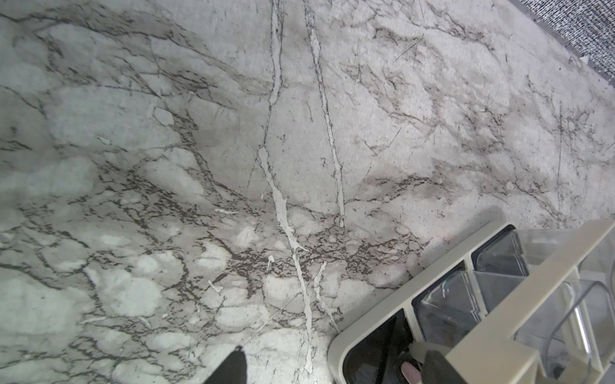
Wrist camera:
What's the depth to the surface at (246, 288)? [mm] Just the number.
177
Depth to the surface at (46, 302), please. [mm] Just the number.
144
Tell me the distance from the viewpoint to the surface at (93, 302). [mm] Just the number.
150
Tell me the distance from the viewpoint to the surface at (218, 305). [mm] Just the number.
170
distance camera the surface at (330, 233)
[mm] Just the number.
201
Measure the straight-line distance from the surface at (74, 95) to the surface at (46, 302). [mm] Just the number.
102
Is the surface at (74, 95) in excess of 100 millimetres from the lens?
yes
